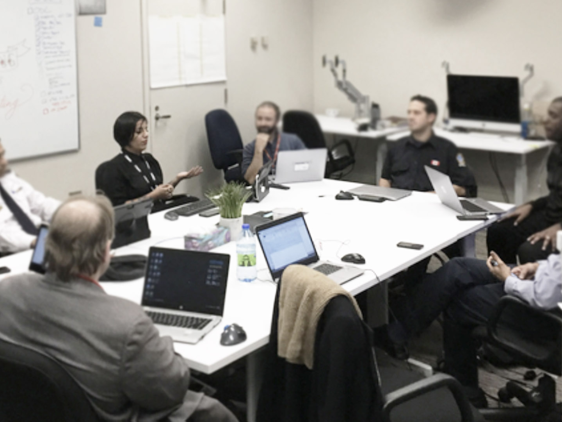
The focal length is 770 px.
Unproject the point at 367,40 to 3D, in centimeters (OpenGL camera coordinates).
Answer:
(63, 125, -568)

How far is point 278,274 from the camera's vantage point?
2.94 meters

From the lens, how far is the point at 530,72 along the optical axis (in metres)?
5.50

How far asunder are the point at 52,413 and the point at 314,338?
0.77 meters

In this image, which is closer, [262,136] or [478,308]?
[478,308]

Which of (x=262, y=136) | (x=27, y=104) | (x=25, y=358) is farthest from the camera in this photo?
(x=262, y=136)

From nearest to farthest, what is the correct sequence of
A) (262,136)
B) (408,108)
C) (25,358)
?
(25,358)
(262,136)
(408,108)

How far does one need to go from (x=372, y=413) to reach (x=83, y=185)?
4.43 feet

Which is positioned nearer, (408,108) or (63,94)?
(63,94)

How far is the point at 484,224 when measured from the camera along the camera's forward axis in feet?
12.6

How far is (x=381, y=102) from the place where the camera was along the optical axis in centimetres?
600

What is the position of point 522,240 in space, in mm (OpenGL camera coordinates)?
(1172, -143, -3796)

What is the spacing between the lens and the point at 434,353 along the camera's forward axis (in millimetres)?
3838

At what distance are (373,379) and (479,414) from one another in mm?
451

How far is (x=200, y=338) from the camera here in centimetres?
242

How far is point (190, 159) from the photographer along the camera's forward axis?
332cm

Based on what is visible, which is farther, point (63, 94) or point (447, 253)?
point (447, 253)

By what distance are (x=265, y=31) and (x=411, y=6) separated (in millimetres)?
2262

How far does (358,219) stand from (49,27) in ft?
5.83

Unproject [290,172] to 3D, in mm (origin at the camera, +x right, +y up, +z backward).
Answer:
(55, 221, -4443)

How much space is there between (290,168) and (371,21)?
1.79 metres

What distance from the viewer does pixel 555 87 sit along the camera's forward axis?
17.7ft

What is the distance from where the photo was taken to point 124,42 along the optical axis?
3110 mm
